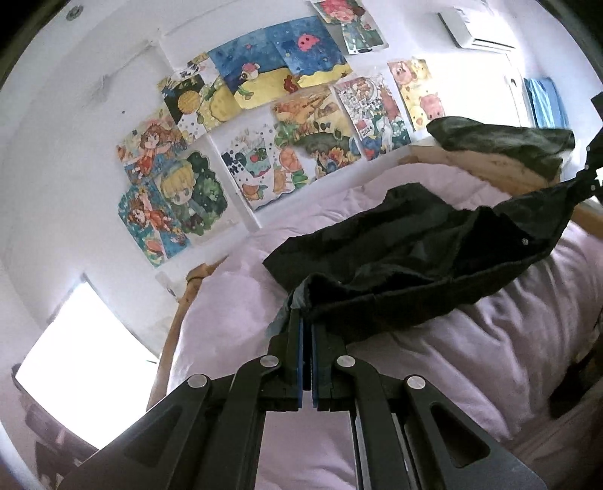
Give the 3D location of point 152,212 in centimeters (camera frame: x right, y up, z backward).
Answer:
(-63.9, 17.7, -83.4)

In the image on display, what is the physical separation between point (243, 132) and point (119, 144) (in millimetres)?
562

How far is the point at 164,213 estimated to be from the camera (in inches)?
33.49

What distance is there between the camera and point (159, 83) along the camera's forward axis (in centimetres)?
61.1

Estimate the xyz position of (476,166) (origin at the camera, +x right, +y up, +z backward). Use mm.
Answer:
(605, 304, -590)

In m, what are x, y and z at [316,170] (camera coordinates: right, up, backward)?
(0.062, 0.353, -0.933)

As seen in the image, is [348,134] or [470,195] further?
[348,134]

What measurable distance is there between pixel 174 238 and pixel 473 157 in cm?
122.3

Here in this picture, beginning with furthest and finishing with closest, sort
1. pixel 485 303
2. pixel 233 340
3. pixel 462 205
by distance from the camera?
1. pixel 462 205
2. pixel 233 340
3. pixel 485 303

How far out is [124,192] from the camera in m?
0.761

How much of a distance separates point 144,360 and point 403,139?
6.429ft

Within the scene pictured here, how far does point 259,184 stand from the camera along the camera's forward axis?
0.902 metres

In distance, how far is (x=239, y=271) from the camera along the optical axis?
27.34 inches

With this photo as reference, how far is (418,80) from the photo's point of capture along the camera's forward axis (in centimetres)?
80.8

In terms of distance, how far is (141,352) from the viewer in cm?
111.6

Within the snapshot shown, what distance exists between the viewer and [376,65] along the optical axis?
0.759 meters

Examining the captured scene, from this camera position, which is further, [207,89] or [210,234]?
[210,234]

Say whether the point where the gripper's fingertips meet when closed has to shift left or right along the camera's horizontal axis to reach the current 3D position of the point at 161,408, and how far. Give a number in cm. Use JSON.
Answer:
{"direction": "left", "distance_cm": 4.0}

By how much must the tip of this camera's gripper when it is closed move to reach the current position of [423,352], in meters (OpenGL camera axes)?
(0.172, -0.105, -0.144)

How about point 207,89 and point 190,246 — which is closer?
point 207,89

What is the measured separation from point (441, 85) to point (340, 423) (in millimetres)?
1454

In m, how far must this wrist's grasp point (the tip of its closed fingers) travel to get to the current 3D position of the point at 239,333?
0.371

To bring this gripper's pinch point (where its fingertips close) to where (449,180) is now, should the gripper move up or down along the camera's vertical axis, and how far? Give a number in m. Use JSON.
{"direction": "up", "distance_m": 0.274}

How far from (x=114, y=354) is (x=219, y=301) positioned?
123.9 cm

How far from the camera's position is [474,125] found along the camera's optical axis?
626 mm

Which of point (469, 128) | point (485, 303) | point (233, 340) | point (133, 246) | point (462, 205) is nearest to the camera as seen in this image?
point (485, 303)

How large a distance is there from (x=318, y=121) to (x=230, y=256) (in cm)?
64.3
